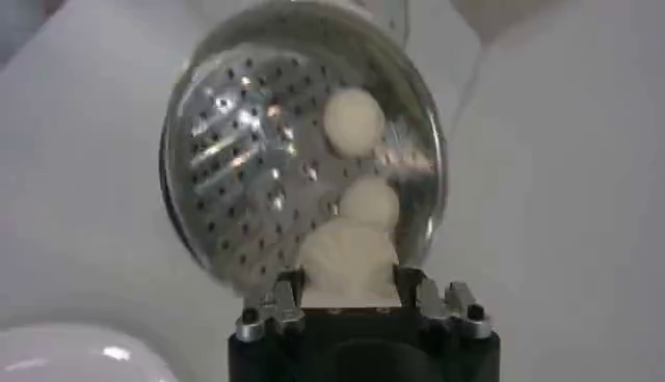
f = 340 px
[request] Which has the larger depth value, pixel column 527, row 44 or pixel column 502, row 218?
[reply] pixel column 527, row 44
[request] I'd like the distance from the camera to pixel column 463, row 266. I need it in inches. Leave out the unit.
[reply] 20.4
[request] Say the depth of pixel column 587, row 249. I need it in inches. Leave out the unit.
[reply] 15.3
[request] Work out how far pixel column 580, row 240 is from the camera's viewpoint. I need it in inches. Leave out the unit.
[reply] 15.7
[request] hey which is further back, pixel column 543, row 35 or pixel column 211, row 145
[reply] pixel column 543, row 35
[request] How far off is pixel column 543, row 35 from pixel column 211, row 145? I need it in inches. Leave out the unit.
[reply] 25.6
